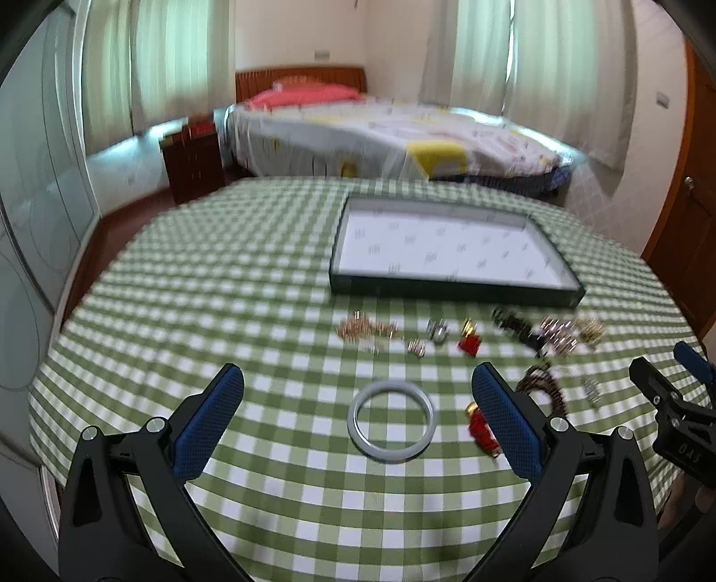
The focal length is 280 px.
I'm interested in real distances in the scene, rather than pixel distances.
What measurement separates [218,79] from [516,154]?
7.222ft

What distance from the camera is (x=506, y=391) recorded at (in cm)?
8.4

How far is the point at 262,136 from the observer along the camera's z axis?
1.24 m

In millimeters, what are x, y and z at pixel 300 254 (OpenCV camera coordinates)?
(-76, -46, 361)

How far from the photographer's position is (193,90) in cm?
147.9

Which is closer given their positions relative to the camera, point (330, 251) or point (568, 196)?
point (330, 251)

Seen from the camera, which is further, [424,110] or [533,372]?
[424,110]

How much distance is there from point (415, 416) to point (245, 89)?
258.1 centimetres

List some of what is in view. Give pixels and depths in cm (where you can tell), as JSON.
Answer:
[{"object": "bed", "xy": [381, 134], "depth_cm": 67.5}, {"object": "dark-rimmed tray", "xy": [452, 292], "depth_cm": 28.6}, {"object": "dark red bead bracelet", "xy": [544, 388]}, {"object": "green checked tablecloth", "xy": [251, 296], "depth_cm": 30.1}, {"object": "pale jade bangle", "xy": [392, 420]}]

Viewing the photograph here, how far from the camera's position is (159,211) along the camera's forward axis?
5.362 ft

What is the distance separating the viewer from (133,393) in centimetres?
19.1

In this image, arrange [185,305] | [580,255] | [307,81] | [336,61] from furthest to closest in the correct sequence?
1. [336,61]
2. [307,81]
3. [580,255]
4. [185,305]

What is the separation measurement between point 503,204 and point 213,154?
2.01 metres

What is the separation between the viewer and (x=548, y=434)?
0.06 metres

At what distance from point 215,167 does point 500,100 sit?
7.109 feet

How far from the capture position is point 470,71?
4.558 ft

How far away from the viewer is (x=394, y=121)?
0.94 meters

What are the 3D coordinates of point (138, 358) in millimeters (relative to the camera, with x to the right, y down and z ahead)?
(-238, 76, 222)
